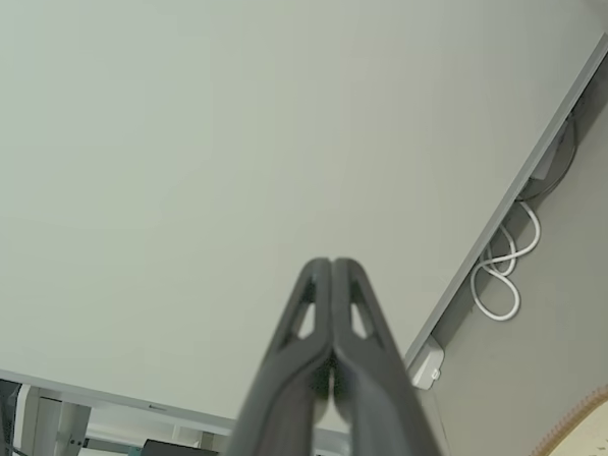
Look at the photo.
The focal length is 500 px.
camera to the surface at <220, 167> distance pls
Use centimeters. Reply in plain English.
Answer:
The surface at <220, 167> sits about 73.4 cm away.
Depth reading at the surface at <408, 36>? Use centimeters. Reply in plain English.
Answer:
I'd say 65.5 cm.
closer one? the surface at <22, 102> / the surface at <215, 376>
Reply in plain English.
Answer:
The nearer one is the surface at <22, 102>.
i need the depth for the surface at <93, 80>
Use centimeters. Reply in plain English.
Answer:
66.8 cm.
